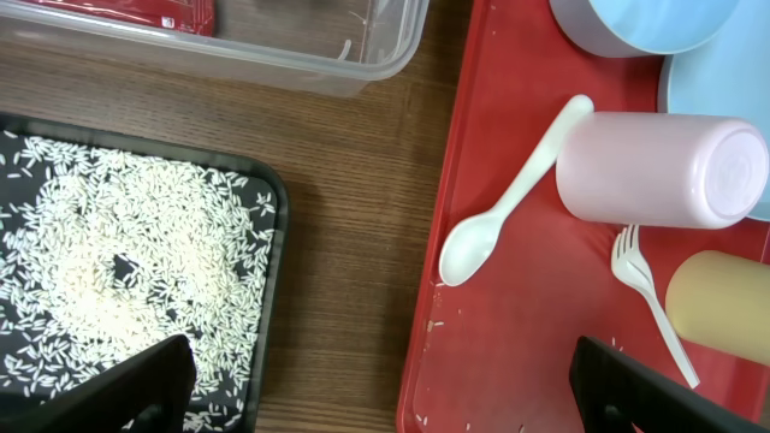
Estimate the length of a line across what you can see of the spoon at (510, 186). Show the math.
Actual size ~ 15.5 cm
Endpoints: (443, 280), (577, 95)
Size in pixels = sqrt((577 - 443)**2 + (280 - 95)**2) = 228 px
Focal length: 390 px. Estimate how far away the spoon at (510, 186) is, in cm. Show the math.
Distance = focal length * actual size / size in pixels = 390 * 15.5 / 228 = 26.5 cm
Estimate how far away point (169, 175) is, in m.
0.229
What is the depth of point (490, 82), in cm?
26.1
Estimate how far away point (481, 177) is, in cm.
26.6
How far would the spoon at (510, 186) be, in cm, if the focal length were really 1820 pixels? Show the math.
Distance = focal length * actual size / size in pixels = 1820 * 15.5 / 228 = 123.7 cm
